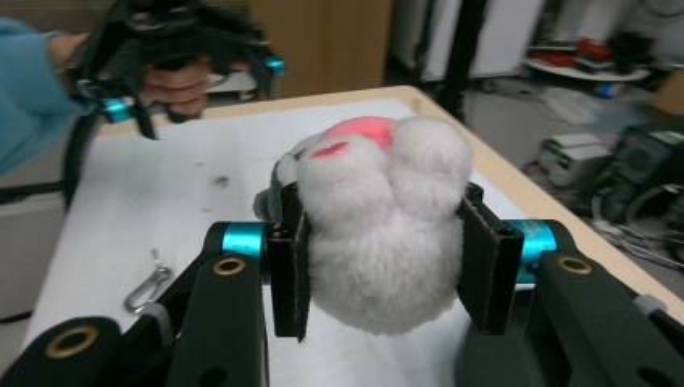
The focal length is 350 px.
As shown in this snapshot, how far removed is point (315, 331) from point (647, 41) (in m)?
3.28

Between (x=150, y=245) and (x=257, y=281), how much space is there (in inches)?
13.83

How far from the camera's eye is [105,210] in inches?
15.74

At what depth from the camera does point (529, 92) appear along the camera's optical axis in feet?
7.80

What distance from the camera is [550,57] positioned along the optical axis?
8.077ft

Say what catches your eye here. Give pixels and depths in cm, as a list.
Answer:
- clip (145, 286): 32.1 cm

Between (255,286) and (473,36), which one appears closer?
(255,286)

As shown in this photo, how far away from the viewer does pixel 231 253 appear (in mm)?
72

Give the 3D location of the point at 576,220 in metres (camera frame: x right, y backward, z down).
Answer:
(0.300, -0.446, 0.035)

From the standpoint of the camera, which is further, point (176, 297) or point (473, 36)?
point (473, 36)

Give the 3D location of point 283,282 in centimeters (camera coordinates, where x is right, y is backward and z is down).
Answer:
(-1.3, -7.6, 2.0)

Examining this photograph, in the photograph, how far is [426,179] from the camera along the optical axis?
8.6 centimetres

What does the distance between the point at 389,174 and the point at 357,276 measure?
0.03m

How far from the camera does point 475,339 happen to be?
0.29 metres

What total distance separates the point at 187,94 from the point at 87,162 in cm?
26.9

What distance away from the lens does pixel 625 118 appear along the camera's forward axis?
213.2cm

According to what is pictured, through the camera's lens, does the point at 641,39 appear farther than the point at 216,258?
Yes

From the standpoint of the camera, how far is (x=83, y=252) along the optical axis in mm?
352
